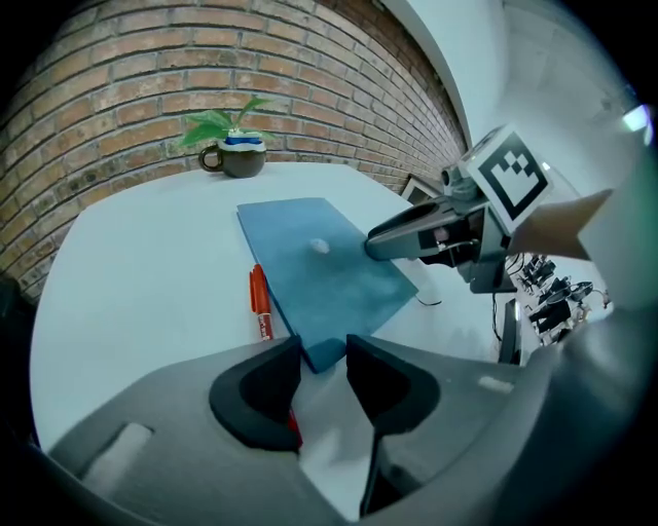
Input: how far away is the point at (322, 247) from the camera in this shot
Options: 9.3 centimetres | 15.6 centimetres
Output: 15.6 centimetres
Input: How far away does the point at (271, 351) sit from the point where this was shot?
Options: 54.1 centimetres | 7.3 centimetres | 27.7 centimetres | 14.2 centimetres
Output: 7.3 centimetres
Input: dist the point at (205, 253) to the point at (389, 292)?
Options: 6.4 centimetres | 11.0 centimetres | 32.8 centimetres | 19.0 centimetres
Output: 19.0 centimetres
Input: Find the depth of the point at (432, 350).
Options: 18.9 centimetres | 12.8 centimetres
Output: 12.8 centimetres
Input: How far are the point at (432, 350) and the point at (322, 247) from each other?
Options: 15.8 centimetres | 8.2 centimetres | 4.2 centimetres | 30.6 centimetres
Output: 15.8 centimetres
